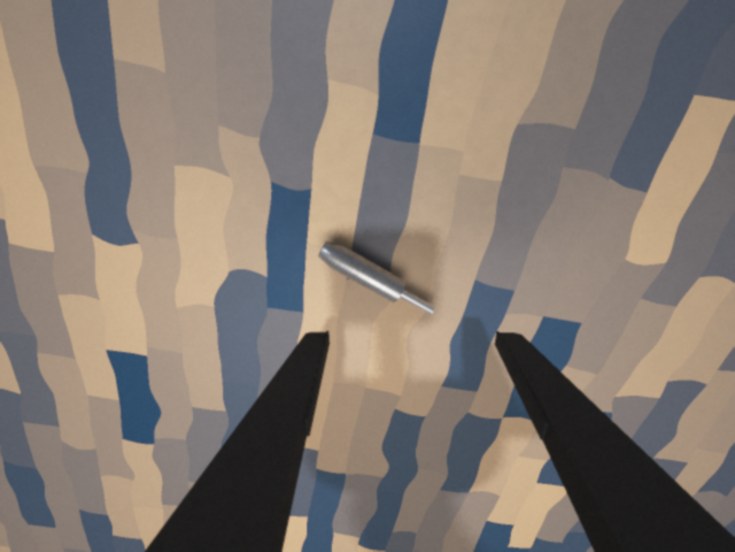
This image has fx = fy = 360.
### Is the plug located at (x=369, y=275) further left than the gripper is? (yes/no)
yes

### Is the spot at pixel (x=61, y=198) further left than the gripper is? (yes/no)
yes

### Is the spot at pixel (x=295, y=17) further left than the gripper is? (yes/no)
yes

